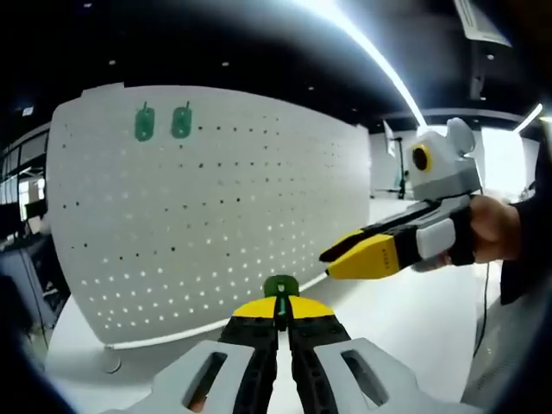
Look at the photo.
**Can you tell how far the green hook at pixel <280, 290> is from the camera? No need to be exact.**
12cm

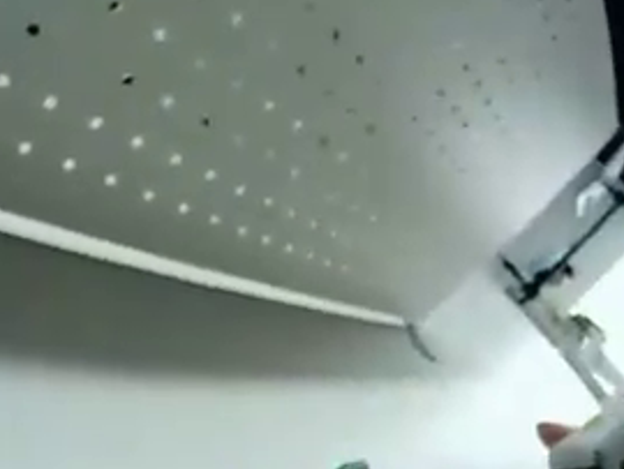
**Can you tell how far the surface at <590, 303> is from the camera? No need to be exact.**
447cm

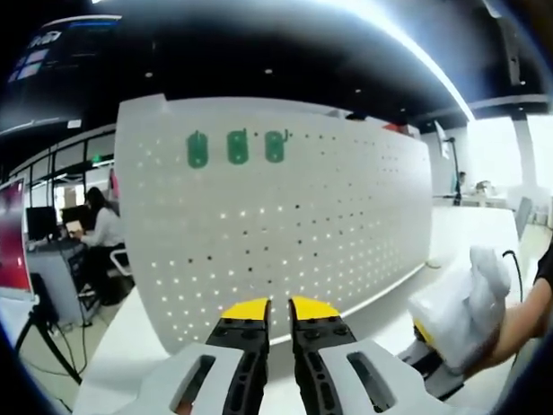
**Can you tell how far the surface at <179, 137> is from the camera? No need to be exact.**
21cm

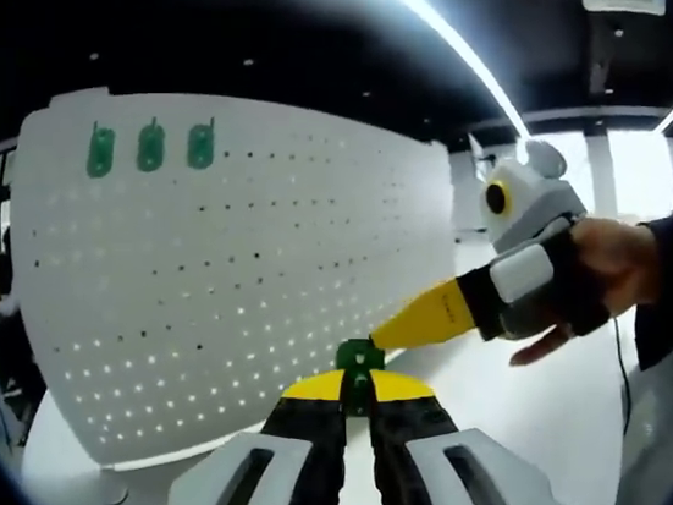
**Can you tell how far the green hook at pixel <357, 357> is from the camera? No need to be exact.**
11cm

